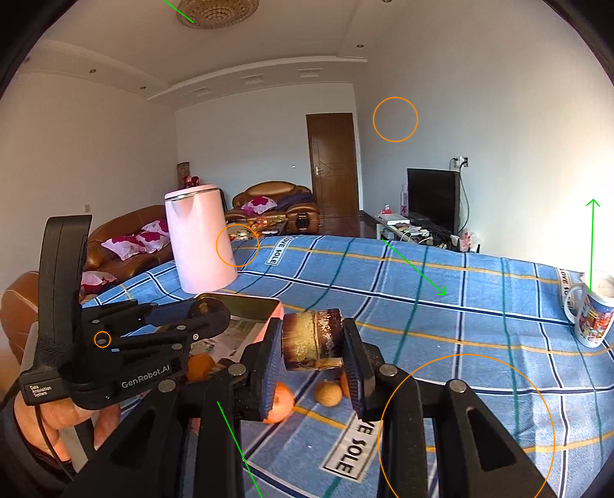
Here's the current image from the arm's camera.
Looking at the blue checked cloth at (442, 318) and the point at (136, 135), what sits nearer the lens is the blue checked cloth at (442, 318).
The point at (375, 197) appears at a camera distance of 362 cm.
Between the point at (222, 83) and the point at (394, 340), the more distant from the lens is the point at (222, 83).
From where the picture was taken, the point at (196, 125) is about 357 cm away.
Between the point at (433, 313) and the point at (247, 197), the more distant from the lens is the point at (247, 197).
